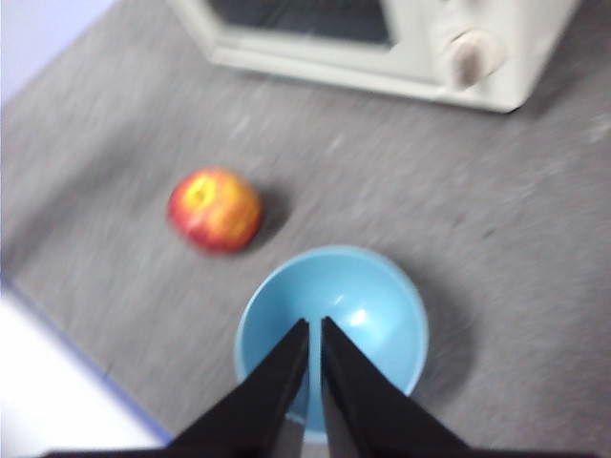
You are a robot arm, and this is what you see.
**Question:** Left/right offset of the blue bowl at 368,329 with respect to the end effector? (Unit: cm)
**Answer:** right by 3.9

**Question:** I need to center on the apple at 215,209. Shift left or right?
**Answer:** left

**Question:** Question for the scene: gripper goes 36 centimeters ahead in its facing direction — is the blue bowl at 368,329 still beyond it? Yes or no?
**Answer:** no

